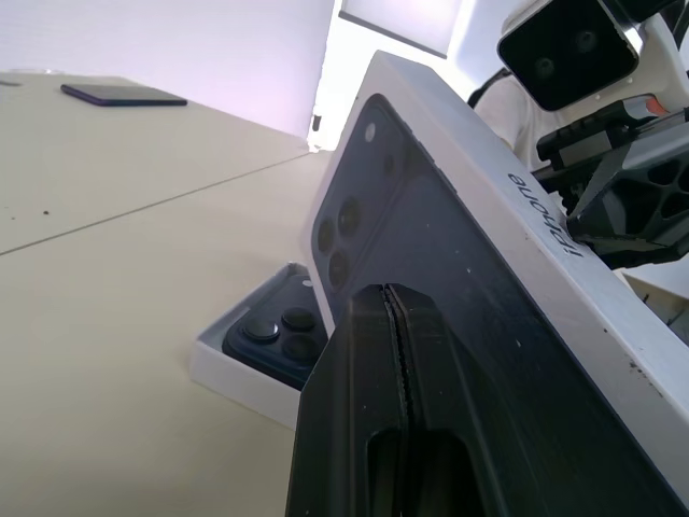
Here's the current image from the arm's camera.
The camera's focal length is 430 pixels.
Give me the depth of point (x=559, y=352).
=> Around 8.4 centimetres.
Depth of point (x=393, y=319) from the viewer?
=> Around 7.5 centimetres.
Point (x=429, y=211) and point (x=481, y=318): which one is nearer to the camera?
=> Point (x=481, y=318).
